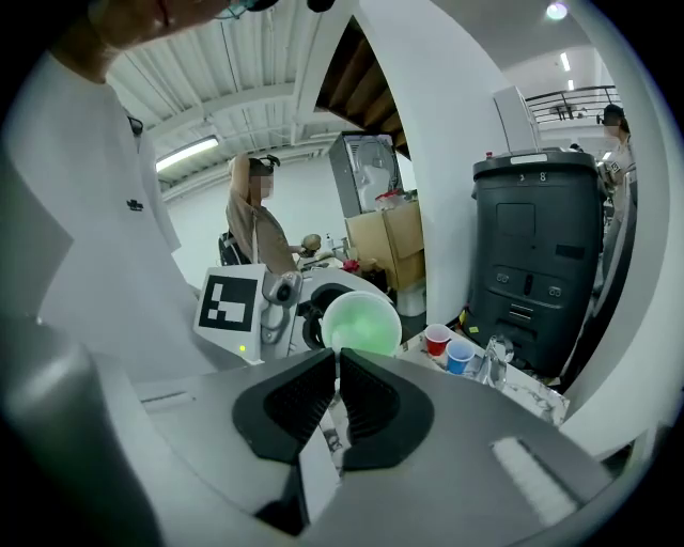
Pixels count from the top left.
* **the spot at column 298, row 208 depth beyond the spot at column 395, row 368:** 2.75 meters
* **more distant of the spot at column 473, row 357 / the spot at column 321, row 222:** The spot at column 321, row 222
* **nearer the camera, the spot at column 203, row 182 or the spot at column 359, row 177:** The spot at column 359, row 177
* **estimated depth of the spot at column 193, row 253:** 2.44 meters
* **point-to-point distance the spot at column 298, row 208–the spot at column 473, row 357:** 3.09 meters
